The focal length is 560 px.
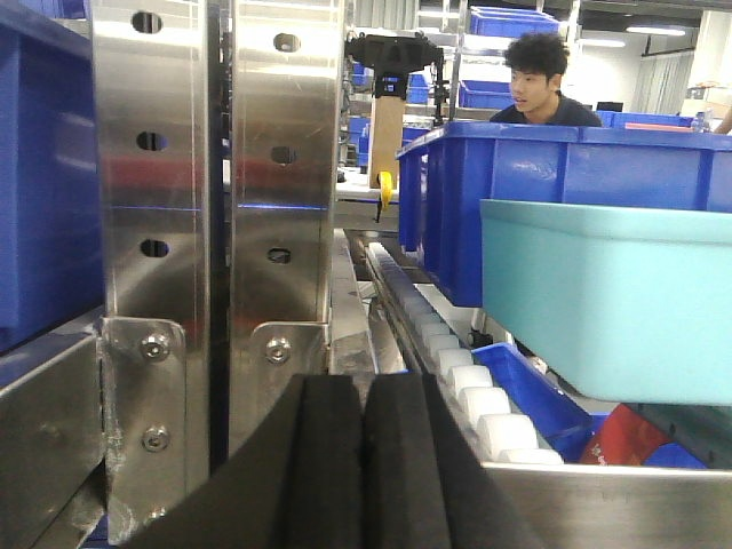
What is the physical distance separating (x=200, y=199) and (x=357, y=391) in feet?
0.554

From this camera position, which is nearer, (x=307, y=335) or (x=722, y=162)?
(x=307, y=335)

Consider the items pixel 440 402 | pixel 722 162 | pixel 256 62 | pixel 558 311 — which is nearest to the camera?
pixel 440 402

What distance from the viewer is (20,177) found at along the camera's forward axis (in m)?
0.259

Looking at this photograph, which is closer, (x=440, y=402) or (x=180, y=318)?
(x=440, y=402)

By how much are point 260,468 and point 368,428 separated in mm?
21

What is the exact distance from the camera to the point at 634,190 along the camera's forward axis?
0.530 m

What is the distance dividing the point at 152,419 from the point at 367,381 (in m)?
0.112

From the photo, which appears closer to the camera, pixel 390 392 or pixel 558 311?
pixel 390 392

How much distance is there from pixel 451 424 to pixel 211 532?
4.4cm

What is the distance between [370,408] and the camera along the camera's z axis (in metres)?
0.100

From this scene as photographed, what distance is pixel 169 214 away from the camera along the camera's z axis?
0.253m

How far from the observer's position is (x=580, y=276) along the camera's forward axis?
0.327m

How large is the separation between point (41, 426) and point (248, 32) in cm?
18.9

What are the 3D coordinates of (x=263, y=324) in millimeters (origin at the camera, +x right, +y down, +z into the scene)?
(-44, 37, 278)

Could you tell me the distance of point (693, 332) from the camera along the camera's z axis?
12.20 inches

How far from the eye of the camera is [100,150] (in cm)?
25.3

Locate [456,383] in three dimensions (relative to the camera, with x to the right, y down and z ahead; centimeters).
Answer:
(6.4, 8.3, 34.7)

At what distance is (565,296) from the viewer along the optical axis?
0.347 meters

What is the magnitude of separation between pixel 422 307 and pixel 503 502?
516 millimetres

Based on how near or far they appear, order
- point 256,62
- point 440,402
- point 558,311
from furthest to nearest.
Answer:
point 558,311
point 256,62
point 440,402

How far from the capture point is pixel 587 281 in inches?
12.63

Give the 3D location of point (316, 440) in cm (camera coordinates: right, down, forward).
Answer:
(-0.6, 3.1, 9.1)
